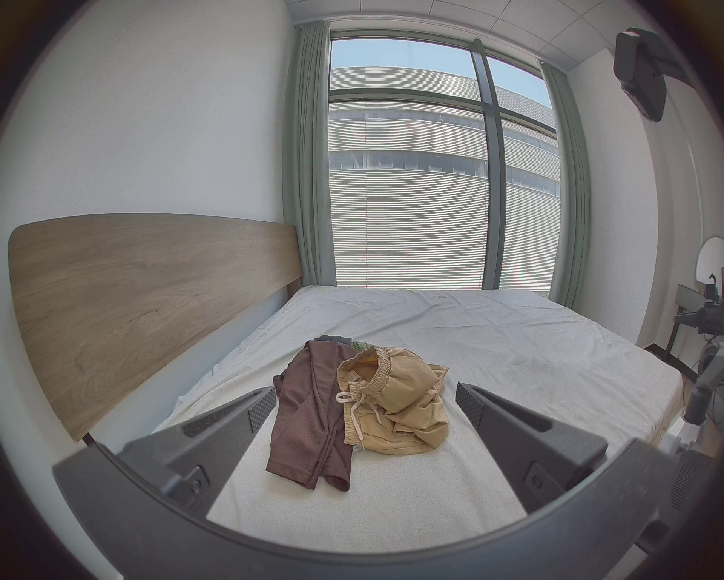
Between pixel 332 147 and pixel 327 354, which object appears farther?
pixel 332 147

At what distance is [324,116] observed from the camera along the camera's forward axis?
1.119 m

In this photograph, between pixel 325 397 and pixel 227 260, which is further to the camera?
pixel 227 260

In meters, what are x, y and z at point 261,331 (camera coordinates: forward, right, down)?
(0.755, -0.418, 0.171)

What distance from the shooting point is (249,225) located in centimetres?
80.5

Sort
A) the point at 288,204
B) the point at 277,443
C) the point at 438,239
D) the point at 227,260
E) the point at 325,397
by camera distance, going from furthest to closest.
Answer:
the point at 438,239, the point at 288,204, the point at 227,260, the point at 325,397, the point at 277,443

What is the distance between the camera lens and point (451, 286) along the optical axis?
160.7 cm

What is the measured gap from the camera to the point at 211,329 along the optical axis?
55.1 centimetres

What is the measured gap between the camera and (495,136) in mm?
1170

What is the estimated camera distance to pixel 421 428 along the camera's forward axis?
334 millimetres

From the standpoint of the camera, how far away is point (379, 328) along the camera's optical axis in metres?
0.823

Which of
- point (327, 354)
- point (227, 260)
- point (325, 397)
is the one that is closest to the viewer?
point (325, 397)

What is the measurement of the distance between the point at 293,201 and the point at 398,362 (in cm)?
135.7

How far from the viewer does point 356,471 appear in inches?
10.94

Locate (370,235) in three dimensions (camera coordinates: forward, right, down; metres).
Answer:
(1.517, 0.067, -0.442)

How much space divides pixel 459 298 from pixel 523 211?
1.061 meters

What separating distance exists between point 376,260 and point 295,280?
652 millimetres

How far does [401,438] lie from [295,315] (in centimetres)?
76.0

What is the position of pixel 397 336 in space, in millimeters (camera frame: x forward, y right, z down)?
(763, 144, 183)

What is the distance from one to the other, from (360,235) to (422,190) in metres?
0.632

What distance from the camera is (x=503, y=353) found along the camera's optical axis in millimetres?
604

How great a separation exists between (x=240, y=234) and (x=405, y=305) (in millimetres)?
919

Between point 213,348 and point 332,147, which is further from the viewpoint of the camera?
point 332,147
